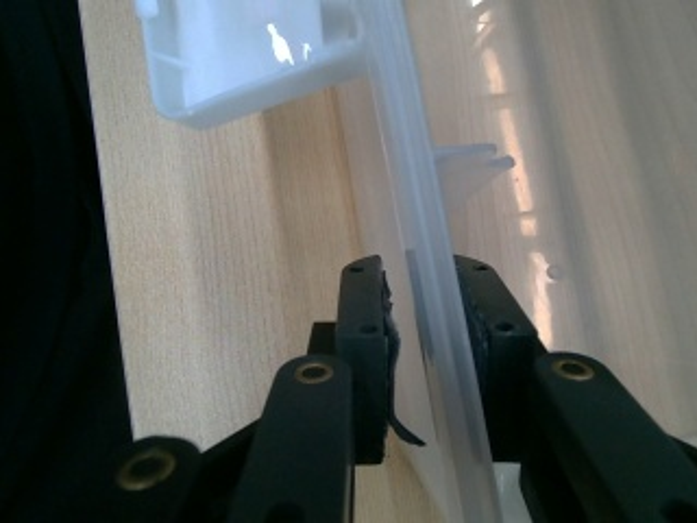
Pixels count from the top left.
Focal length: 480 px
Tell me which of the point at (49,314) and the point at (99,77) is more distant from the lens.
Answer: point at (49,314)
Please tell me the depth of the point at (9,393) as seen from the camera. In cm, please.
Answer: 19.5
The point at (597,46) is how far from the camera in cm?
Answer: 19.0
Identify the one closer to the camera: the point at (9,33) or the point at (543,186).
Answer: point at (543,186)
How far is the point at (99,77) to the point at (543,186) in cm?
Answer: 16.9
How far is the point at (7,463) from where the picture was taken in cm?
Answer: 19.5
